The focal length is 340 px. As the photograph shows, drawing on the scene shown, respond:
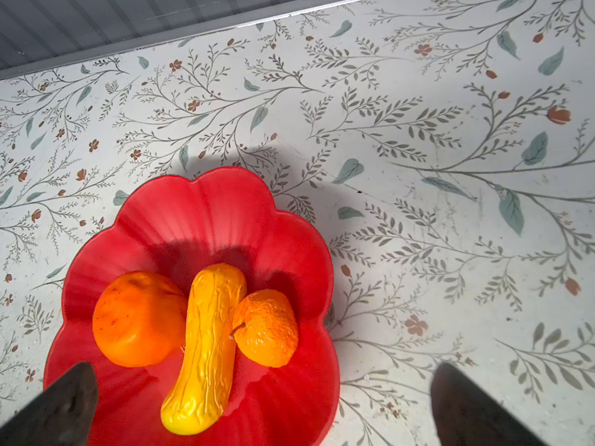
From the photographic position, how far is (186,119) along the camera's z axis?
15.12 inches

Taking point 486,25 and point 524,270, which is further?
point 486,25

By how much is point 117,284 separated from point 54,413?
21.2 centimetres

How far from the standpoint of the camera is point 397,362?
26.9cm

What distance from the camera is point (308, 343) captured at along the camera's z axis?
9.98 inches

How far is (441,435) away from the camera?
10.2 cm

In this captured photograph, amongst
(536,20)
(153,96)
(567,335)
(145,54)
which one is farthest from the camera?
(145,54)

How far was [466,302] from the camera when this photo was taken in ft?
0.885

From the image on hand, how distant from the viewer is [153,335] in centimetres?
25.6

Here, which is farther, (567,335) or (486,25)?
(486,25)

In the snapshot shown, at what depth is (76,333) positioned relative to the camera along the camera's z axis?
0.286 meters

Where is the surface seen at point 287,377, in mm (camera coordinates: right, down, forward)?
(-9, 110, 270)

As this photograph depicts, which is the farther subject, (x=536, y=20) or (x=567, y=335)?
(x=536, y=20)

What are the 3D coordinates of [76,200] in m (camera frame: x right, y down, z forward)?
(-0.272, -0.026, 0.387)

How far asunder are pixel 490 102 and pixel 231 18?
33.5 cm

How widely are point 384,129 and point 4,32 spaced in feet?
2.004

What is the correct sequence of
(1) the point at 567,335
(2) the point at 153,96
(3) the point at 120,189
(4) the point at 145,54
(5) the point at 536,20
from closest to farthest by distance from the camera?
(1) the point at 567,335 < (5) the point at 536,20 < (3) the point at 120,189 < (2) the point at 153,96 < (4) the point at 145,54

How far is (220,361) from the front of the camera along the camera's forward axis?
0.260 meters

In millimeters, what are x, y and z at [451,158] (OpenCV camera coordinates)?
(132, -54, 303)

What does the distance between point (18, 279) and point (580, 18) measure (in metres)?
0.631

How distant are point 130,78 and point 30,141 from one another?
6.75 inches

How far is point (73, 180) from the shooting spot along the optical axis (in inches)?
15.65

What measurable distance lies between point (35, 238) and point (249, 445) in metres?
0.340
